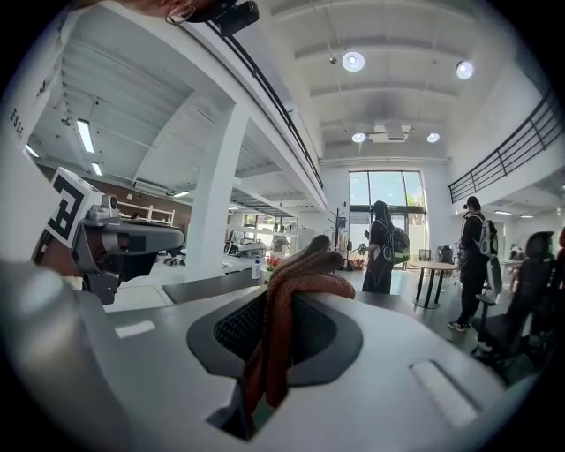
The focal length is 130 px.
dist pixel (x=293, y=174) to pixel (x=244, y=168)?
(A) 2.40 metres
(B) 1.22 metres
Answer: B
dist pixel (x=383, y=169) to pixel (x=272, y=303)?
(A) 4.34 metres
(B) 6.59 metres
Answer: B
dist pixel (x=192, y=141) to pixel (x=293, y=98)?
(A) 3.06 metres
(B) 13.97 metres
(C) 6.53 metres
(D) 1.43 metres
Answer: A
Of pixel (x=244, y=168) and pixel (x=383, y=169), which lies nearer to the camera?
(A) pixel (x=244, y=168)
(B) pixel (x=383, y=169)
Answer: A
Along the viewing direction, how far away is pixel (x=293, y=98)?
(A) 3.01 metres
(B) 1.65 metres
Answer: A
